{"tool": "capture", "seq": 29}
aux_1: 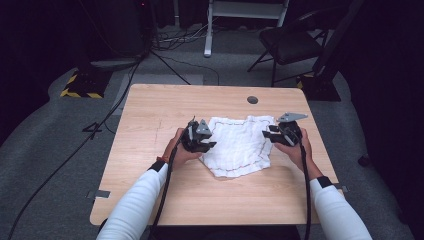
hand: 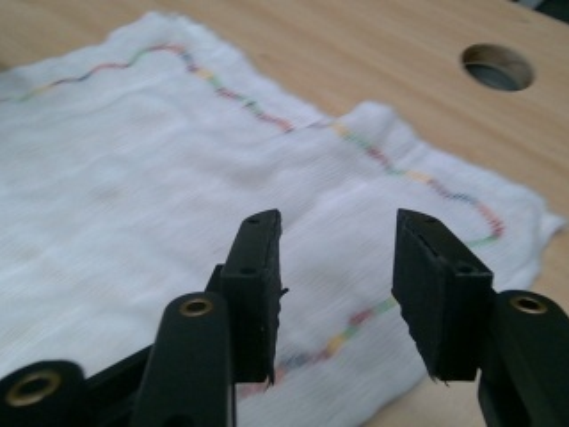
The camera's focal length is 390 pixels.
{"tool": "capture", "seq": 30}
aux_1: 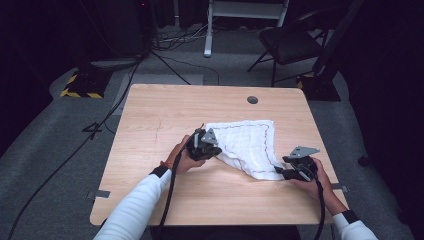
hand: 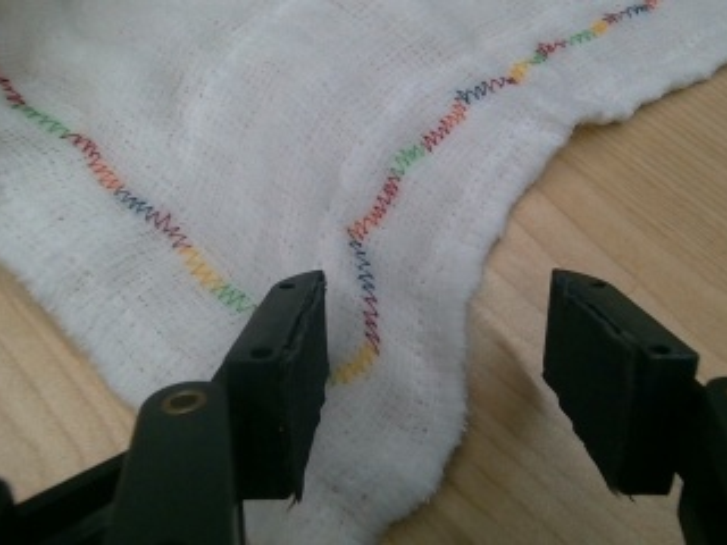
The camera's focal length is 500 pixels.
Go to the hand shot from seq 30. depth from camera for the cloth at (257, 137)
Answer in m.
0.131
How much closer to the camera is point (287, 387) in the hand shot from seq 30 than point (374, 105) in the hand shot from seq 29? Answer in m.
0.164
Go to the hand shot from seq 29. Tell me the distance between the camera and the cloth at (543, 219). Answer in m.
0.189
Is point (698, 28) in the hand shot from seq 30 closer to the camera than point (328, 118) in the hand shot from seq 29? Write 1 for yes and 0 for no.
1
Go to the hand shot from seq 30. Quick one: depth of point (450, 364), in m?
0.108
